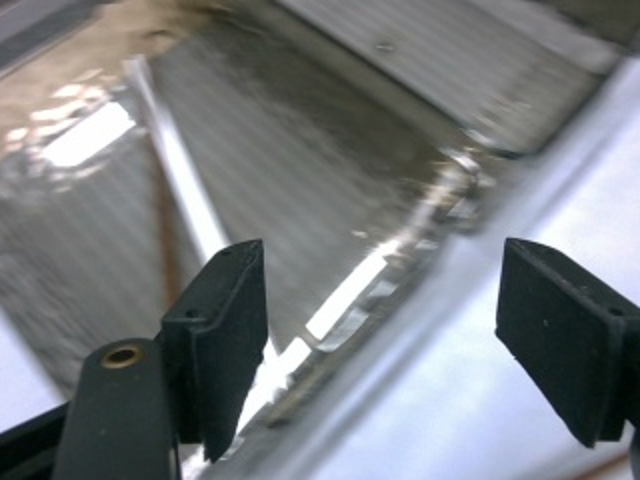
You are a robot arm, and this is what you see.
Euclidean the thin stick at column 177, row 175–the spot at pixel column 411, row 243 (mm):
139
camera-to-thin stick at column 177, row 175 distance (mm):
256
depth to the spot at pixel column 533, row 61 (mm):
275
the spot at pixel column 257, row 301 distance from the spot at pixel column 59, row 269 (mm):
194
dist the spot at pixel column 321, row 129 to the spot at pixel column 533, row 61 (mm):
149
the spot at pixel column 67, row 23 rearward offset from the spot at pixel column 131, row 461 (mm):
225
